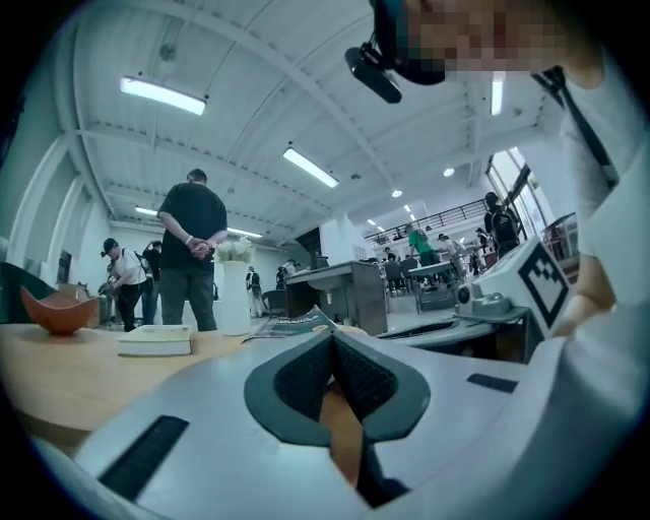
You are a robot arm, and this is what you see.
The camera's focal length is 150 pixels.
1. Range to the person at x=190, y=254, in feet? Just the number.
2.6
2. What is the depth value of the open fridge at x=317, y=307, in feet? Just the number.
can't see any open fridge
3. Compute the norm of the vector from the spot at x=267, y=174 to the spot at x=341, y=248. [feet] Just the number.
7.8
